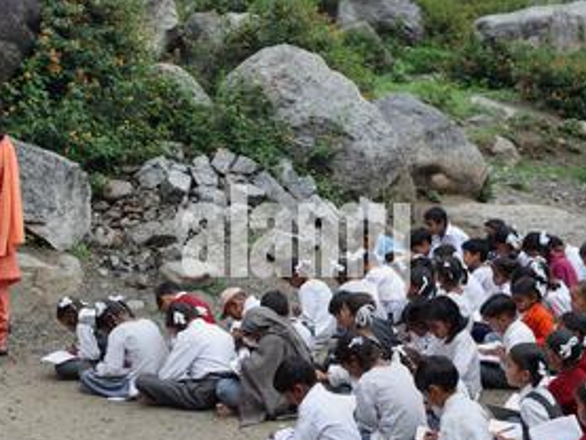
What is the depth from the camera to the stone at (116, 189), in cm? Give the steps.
Opposite edges: (102, 189), (133, 189)
Actual size across the line of sight ≈ 36.7 cm
Apparent size = 133 − 102 = 31 px
Focal length ≈ 950 px
Depth = focal length × actual size ÷ apparent size = 950 × 36.7 ÷ 31 = 1124.7 cm
